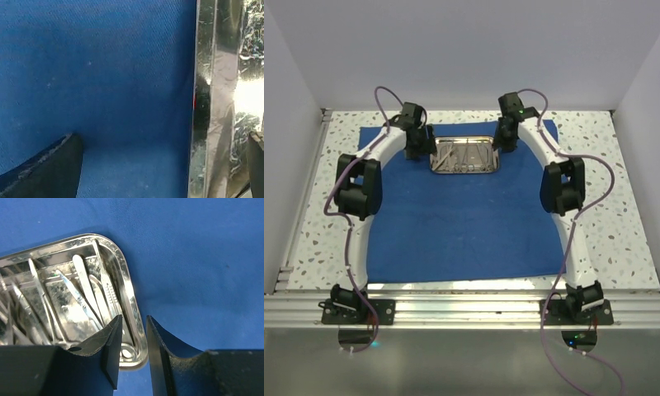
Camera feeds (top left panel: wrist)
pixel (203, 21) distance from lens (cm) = 13.8
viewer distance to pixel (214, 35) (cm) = 14.1
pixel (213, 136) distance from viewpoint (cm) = 15.8
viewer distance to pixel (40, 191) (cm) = 11.0
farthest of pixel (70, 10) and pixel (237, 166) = pixel (237, 166)
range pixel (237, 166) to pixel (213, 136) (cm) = 1.9
